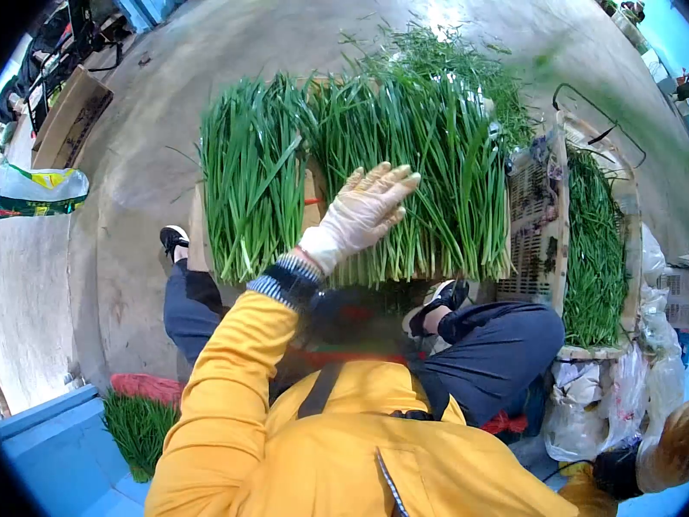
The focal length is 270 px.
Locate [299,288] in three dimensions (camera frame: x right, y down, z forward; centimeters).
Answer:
(-5.3, 3.5, 31.0)

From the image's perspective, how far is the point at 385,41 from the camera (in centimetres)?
87.4

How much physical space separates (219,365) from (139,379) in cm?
95.7

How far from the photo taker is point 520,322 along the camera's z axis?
394 millimetres

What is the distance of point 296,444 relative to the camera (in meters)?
0.18

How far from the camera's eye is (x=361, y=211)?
337mm

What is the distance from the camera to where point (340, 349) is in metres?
0.77

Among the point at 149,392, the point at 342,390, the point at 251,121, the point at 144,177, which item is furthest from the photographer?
the point at 144,177

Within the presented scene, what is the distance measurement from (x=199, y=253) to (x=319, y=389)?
32.7 cm

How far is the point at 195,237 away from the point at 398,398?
44.5cm

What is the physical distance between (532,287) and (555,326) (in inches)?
10.00

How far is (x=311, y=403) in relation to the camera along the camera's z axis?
0.981ft

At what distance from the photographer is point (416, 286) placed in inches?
31.27

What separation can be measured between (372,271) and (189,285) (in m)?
0.43

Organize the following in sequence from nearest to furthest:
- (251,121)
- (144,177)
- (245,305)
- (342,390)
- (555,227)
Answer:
(245,305) → (342,390) → (251,121) → (555,227) → (144,177)

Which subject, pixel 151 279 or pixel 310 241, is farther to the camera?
pixel 151 279

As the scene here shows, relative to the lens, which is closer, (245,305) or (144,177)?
(245,305)

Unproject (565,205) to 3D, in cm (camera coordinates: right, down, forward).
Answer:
(51.8, -12.6, 45.5)

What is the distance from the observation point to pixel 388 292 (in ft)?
2.58

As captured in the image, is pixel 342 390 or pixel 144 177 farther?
pixel 144 177

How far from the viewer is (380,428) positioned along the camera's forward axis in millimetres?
200

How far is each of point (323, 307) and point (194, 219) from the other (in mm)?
456

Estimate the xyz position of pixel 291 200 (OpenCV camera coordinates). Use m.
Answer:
(-0.087, -0.094, 0.419)
